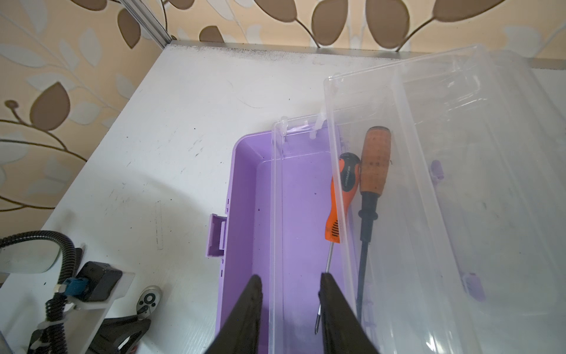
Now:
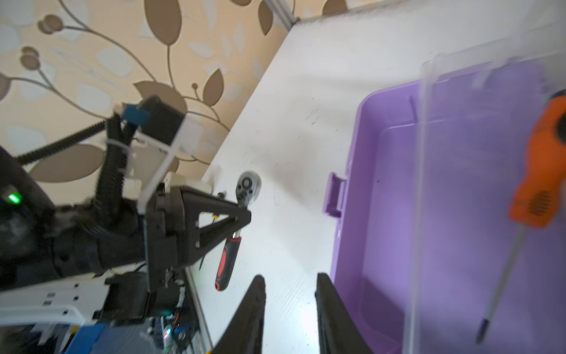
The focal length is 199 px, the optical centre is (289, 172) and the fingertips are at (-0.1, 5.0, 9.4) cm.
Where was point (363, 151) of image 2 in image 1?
[242, 187]
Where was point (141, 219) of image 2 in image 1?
out of view
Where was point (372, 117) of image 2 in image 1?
[247, 155]
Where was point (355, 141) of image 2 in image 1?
[232, 181]
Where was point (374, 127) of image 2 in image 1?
[250, 163]
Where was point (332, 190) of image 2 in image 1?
[213, 232]
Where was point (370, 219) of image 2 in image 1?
[254, 245]
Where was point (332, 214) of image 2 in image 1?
[215, 254]
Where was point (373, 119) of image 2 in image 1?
[248, 156]
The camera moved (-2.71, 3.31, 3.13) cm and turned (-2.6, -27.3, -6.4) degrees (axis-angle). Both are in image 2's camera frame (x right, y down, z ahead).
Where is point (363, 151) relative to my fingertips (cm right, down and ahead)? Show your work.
Same point in image 1: (242, 187)
Lens distortion: small, but non-square pixels can throw off triangulation
Depth ≈ 26.3 cm
Right of the camera ≈ 9.8 cm
Down from the camera ≈ -2.5 cm
From the fingertips = (right, down, depth) - fingertips = (9.8, -2.5, 26.3) - (-0.1, 5.0, 9.4) = (9.9, -7.5, 16.9) cm
Would closing now pinch that exact spot? no
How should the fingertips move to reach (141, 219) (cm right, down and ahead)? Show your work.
Same point in image 1: out of view, so can't triangulate
Depth ≈ 17.5 cm
Right of the camera ≈ -13.1 cm
Down from the camera ≈ 3.9 cm
From the fingertips = (right, down, depth) - fingertips = (-13.1, 3.9, 17.5) - (-0.1, 5.0, 9.4) = (-13.0, -1.1, 8.1) cm
Would closing now pinch that exact spot? no
